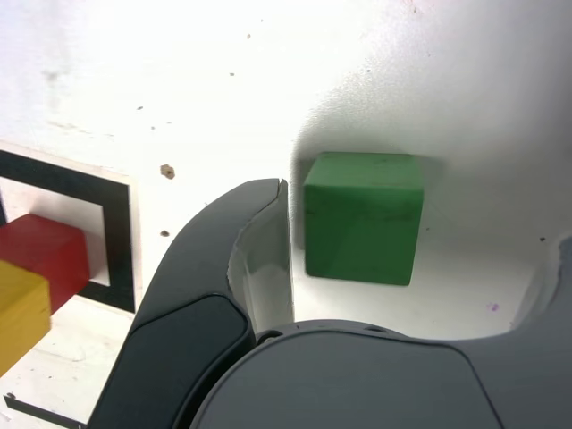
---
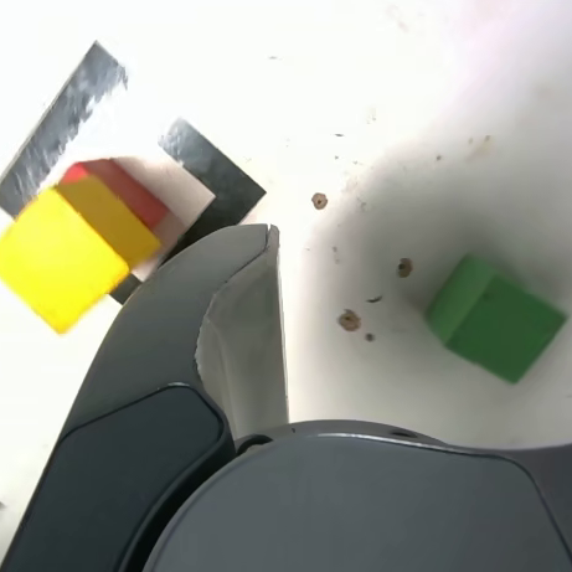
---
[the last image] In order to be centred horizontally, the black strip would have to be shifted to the right.
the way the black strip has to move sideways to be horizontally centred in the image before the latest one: right.
